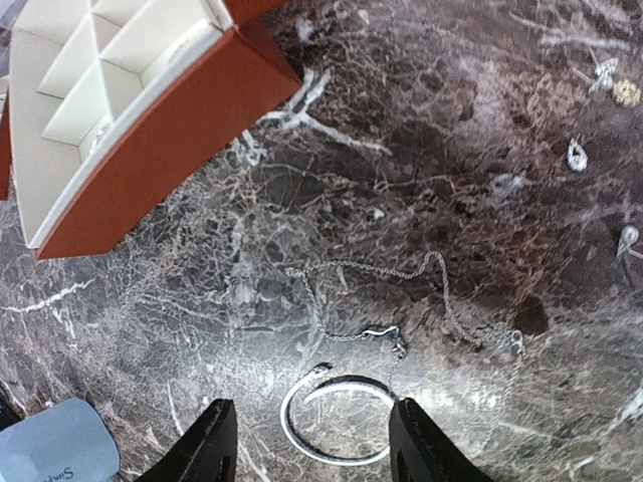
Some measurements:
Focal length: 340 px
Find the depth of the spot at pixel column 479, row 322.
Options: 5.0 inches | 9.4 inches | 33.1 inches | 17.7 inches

5.0 inches

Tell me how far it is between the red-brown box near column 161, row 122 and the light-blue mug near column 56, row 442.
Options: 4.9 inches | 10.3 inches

10.3 inches

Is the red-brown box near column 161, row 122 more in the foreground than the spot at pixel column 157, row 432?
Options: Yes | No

Yes

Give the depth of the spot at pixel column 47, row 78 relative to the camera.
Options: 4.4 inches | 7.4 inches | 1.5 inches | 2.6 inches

7.4 inches

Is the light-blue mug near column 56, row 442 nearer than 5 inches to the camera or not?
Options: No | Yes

No

